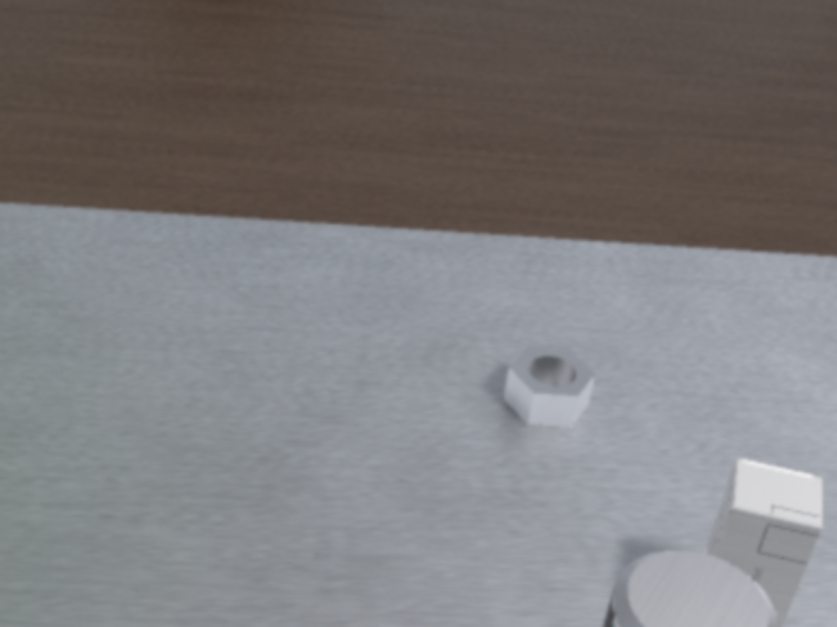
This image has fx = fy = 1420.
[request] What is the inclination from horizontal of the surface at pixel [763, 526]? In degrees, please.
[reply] 89 degrees
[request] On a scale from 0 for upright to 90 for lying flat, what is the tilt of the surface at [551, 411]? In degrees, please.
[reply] 0 degrees
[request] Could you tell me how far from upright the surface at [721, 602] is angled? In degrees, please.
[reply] 90 degrees
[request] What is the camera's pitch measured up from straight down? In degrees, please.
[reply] 55 degrees
